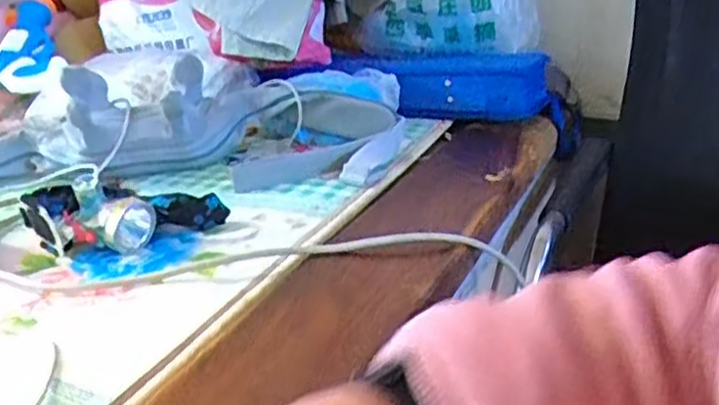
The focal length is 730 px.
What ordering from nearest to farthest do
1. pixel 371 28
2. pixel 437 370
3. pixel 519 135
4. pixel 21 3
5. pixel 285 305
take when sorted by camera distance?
pixel 437 370
pixel 285 305
pixel 519 135
pixel 371 28
pixel 21 3

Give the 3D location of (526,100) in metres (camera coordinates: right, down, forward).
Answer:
(0.221, -0.135, 0.961)

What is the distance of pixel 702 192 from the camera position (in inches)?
40.88

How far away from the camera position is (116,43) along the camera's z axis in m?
1.118

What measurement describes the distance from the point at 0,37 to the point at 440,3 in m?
0.689

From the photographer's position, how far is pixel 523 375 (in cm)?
29.1

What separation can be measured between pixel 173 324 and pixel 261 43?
556mm

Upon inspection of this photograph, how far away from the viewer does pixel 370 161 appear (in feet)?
2.562

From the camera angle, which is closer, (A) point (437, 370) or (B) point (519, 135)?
(A) point (437, 370)

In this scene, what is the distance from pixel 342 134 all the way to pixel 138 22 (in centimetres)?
39.8

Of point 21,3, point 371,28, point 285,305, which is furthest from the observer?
point 21,3

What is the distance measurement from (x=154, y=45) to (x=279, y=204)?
0.469 meters

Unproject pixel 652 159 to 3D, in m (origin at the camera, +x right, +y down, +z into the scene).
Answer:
(0.391, -0.057, 0.966)

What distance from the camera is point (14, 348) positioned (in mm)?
517

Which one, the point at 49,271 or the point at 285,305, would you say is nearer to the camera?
the point at 285,305

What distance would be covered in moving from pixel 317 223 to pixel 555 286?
0.384 metres

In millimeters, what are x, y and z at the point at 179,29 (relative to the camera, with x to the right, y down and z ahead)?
(-260, -249, 1056)

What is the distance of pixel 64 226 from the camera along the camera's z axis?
25.36 inches

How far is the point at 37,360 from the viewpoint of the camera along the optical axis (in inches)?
19.56

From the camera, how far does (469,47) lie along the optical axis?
1042 mm

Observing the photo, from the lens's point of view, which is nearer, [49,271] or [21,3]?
[49,271]

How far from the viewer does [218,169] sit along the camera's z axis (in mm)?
869

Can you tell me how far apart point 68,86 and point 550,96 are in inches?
24.43
